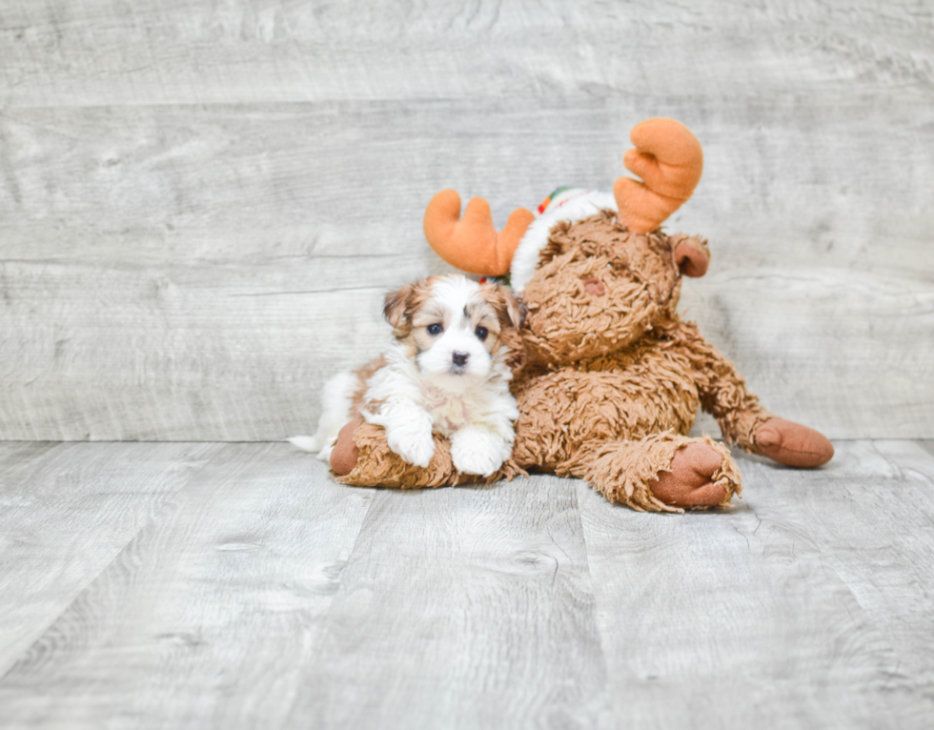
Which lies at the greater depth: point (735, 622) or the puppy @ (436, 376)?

puppy @ (436, 376)

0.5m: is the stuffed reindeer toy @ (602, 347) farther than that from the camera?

Yes

